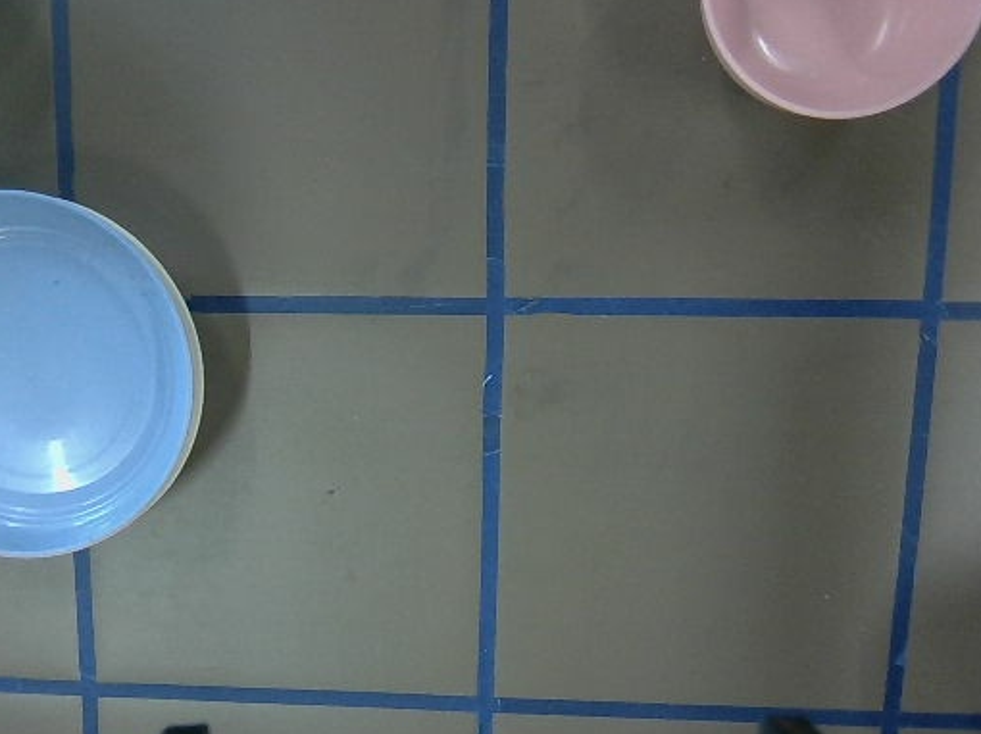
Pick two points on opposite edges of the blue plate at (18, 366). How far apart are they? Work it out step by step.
True size ≈ 20.3 cm
Edge pixels: (18, 193), (18, 556)
Apparent size = 556 - 193 = 363 px
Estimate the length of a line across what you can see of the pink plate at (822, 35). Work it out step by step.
True size ≈ 12.3 cm
Edge pixels: (710, 38), (972, 38)
Apparent size = 972 - 710 = 262 px
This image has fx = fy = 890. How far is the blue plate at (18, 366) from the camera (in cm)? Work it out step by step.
Distance = focal length · true size / apparent size = 890 · 20.3 / 363 = 49.8 cm
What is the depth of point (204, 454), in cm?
53.3
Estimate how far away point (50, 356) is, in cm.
52.2
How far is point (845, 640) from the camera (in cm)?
52.2
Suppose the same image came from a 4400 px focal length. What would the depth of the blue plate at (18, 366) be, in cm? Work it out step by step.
Distance = focal length · true size / apparent size = 4400 · 20.3 / 363 = 246.1 cm
